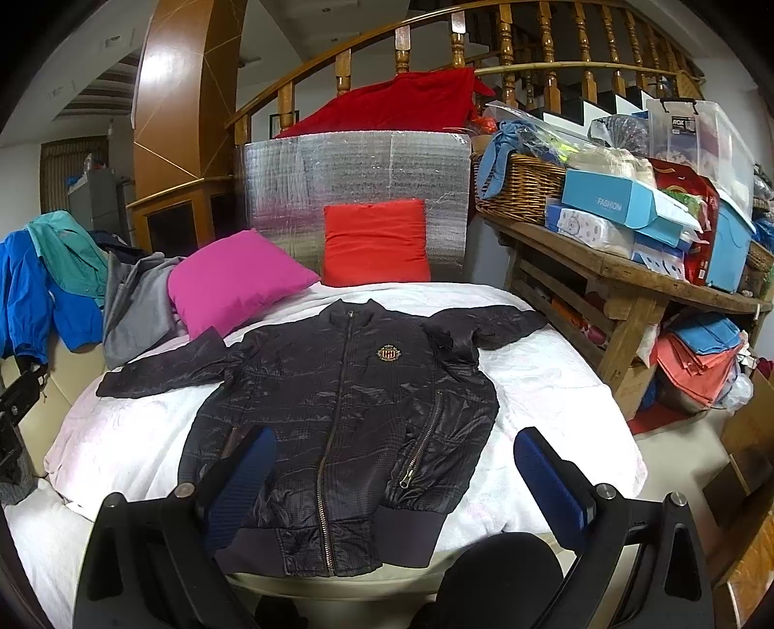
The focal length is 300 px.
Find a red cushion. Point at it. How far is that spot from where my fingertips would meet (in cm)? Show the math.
Where the fingertips would meet: pixel (393, 422), depth ≈ 12.9 cm
Red cushion: pixel (375, 242), depth ≈ 108.3 cm
Forward = object depth - fingertip depth = 108.3 - 12.9 = 95.4 cm
Right of the fingertips ≈ -6.1 cm
Down from the fingertips ≈ -40.6 cm
Distance = √(forward² + right² + down²) = √(95.4² + (-6.1)² + (-40.6)²) = 103.9 cm
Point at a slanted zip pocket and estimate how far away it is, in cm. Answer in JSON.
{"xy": [421, 448], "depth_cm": 38.2}
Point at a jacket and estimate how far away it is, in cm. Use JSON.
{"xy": [349, 411], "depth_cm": 45.3}
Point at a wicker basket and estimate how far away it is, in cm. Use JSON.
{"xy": [520, 187], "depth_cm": 75.2}
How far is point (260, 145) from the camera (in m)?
0.953
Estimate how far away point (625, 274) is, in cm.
48.0
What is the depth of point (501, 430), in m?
0.440
